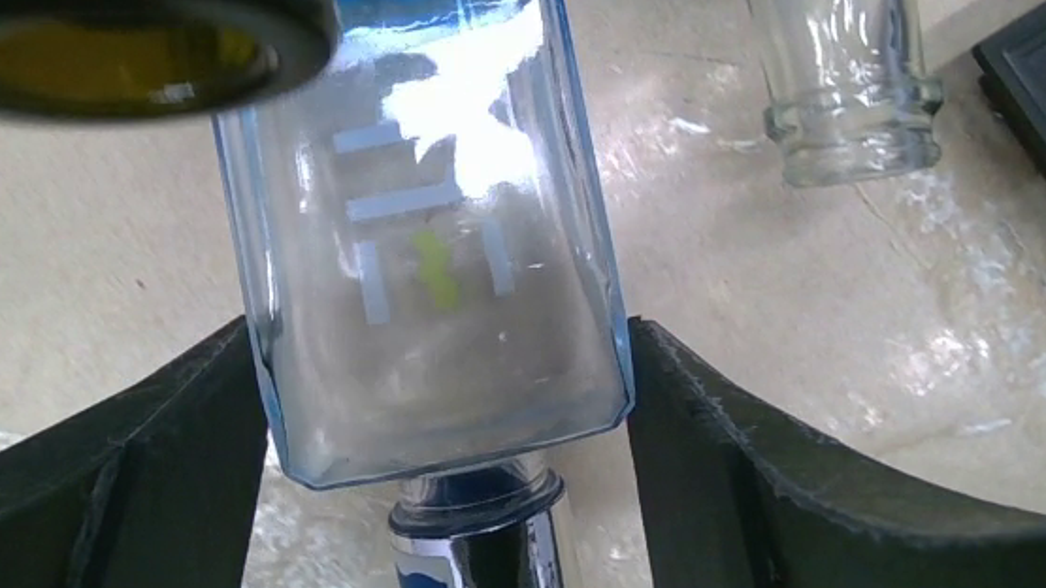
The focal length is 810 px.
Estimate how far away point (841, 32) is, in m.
0.151
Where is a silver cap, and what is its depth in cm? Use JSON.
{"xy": [489, 579], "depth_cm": 13.6}
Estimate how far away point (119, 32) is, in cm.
4.9
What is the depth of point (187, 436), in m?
0.101
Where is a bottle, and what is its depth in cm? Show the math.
Location: (411, 174)
Edge pixels: (233, 224), (593, 158)
Apparent size = √((593 - 233)² + (224 - 158)²) = 366 px
True size ≈ 5.9 cm
Distance from the camera = focal length · true size / apparent size = 810 · 5.9 / 366 = 13.1 cm
